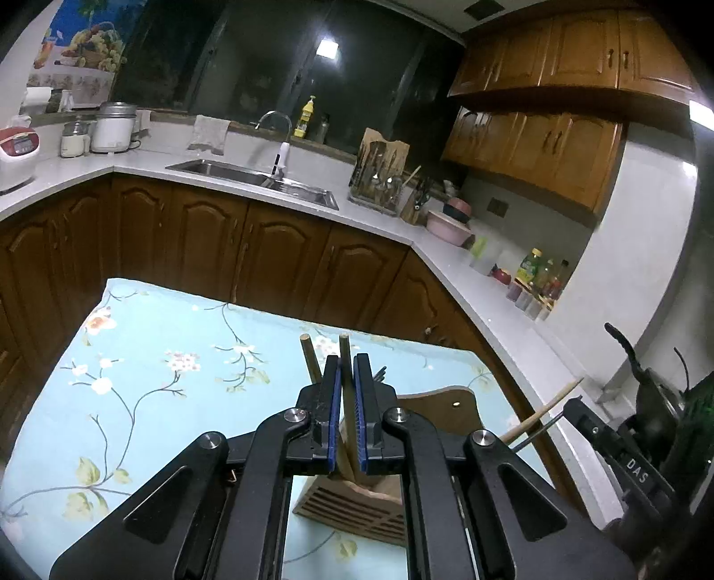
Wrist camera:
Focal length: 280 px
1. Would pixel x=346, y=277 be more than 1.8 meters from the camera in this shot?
no
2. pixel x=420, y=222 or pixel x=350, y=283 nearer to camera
pixel x=350, y=283
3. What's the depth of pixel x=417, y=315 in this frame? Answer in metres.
1.03 meters
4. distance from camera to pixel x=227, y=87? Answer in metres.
1.27 meters
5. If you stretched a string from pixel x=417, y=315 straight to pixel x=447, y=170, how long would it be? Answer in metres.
1.24 meters
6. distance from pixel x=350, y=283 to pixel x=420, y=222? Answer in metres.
0.68 meters
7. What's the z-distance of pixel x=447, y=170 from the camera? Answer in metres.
1.69 meters
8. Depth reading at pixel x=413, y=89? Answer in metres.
1.42 meters
